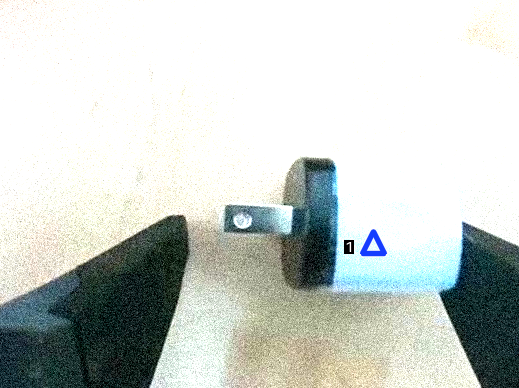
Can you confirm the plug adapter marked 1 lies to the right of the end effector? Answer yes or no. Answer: Yes
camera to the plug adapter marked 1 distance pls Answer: 0.089 meters
